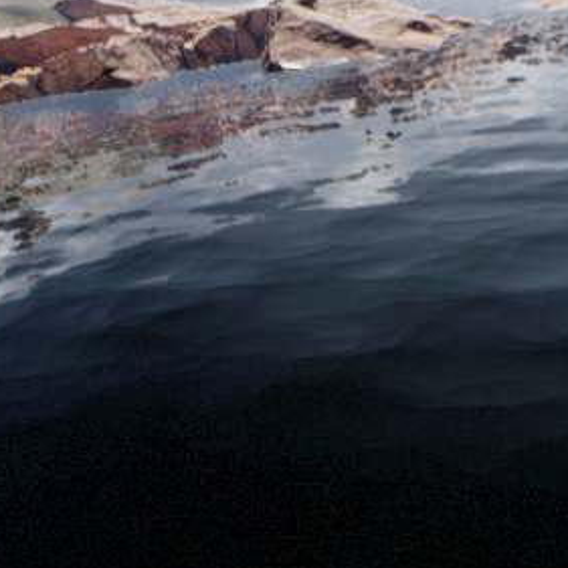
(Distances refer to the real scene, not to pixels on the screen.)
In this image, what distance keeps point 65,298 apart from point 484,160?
112 feet

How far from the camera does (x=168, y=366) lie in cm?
2711

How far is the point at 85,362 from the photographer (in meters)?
27.9

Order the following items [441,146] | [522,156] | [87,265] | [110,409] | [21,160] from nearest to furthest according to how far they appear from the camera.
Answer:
[110,409]
[87,265]
[522,156]
[441,146]
[21,160]

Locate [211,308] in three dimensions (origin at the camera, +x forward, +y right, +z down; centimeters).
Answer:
(3221, -369, 123)

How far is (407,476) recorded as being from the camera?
1990 cm

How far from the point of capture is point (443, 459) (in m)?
20.5

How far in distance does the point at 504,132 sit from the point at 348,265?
31.9m

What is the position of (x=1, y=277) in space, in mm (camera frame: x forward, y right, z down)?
(38649, -17556, -448)

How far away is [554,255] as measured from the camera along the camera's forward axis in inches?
1385

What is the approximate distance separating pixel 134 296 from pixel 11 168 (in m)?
42.7

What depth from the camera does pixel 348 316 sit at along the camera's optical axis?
30.4m

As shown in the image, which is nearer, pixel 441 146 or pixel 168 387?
pixel 168 387

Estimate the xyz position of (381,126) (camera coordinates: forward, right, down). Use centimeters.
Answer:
(6929, 929, -1542)

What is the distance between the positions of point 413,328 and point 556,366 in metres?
5.85

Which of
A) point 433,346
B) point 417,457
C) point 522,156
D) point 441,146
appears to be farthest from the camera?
point 441,146

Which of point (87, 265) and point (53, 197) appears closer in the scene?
point (87, 265)

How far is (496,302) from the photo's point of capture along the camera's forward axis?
30604 millimetres

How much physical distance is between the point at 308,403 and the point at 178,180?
36.7m

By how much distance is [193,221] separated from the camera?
45.8 metres

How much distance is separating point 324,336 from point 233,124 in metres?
55.3

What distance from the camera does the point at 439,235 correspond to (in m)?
39.1
